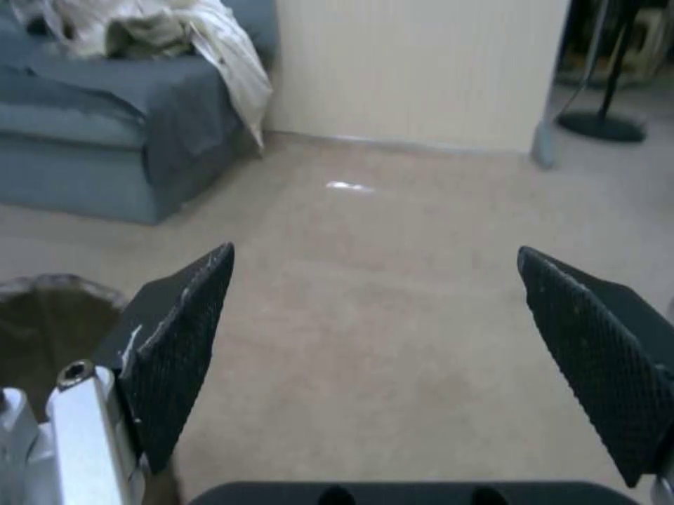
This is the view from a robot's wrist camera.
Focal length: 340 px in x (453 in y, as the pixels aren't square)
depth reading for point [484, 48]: 1.26 meters.
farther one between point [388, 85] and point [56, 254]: Point [388, 85].
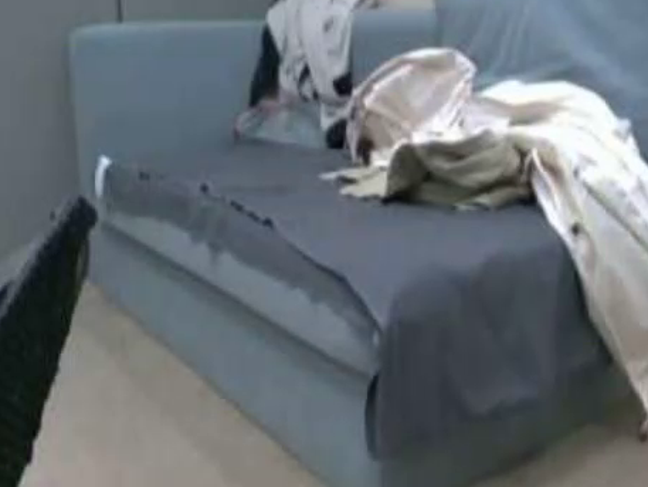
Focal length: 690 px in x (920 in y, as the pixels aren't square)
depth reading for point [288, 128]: 1.83 meters.
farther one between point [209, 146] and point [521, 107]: Point [209, 146].
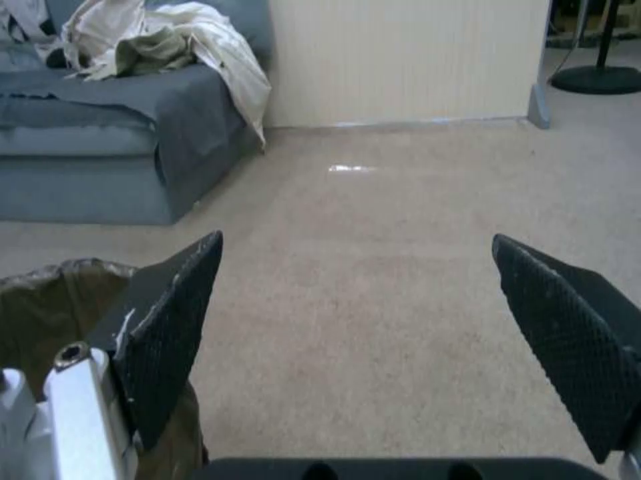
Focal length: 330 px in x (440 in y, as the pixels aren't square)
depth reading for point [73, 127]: 0.82 meters.
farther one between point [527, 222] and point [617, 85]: Point [617, 85].
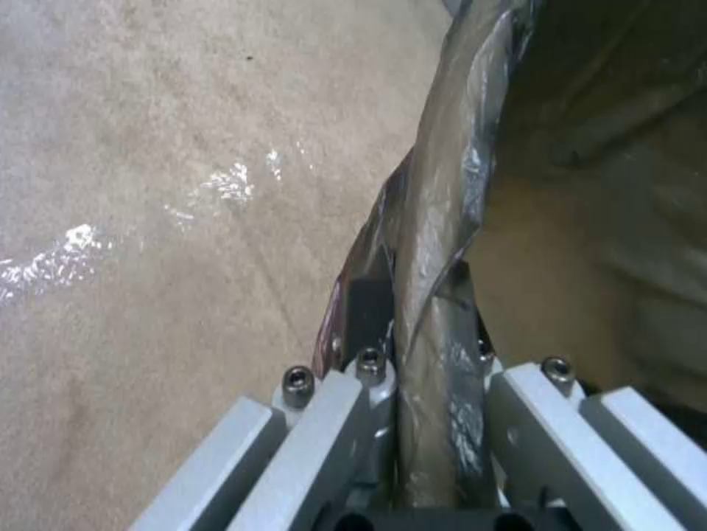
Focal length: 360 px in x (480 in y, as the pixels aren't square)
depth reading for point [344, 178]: 0.54 meters.
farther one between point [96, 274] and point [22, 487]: Point [96, 274].
